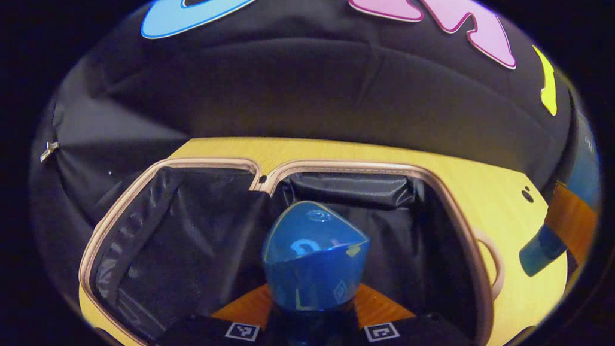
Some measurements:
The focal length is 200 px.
The vector from the spot at (416, 213) to the open suitcase at (183, 242) has a length of 320 millimetres.
By my estimate, the open suitcase at (183, 242) is 200 millimetres from the camera.
The depth of the spot at (416, 213) is 229 millimetres.
Depth comparison of the spot at (170, 114) and the blue bottle at (314, 263): the farther is the spot at (170, 114).
From the lens, the spot at (326, 284) is about 74 millimetres away.
